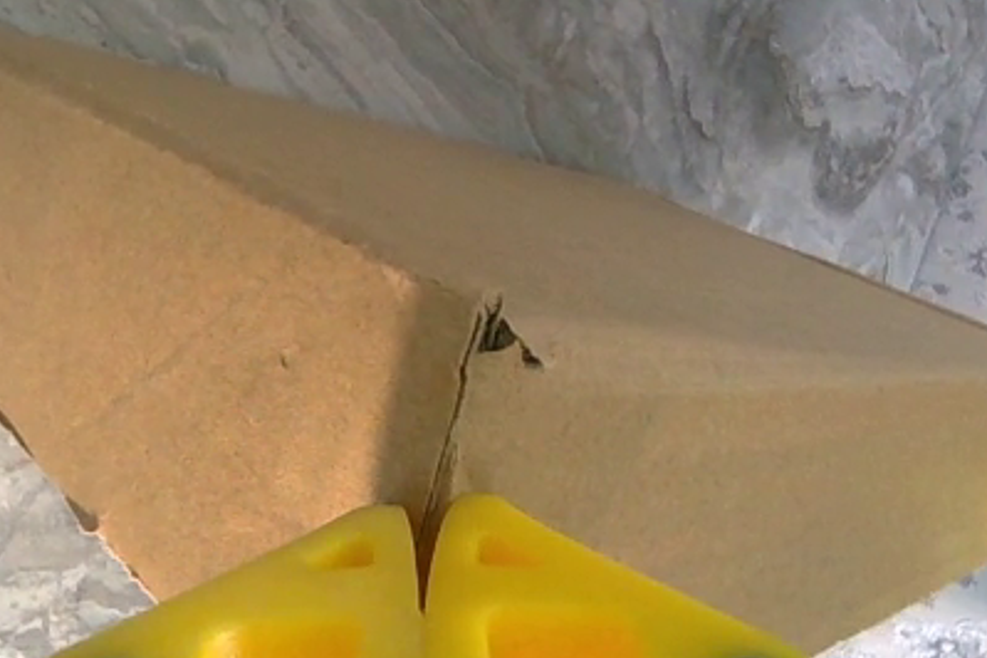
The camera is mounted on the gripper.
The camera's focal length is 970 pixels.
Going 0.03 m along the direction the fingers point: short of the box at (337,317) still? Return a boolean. False
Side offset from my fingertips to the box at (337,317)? 0.008 m left.
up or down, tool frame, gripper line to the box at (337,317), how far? 0.017 m up.
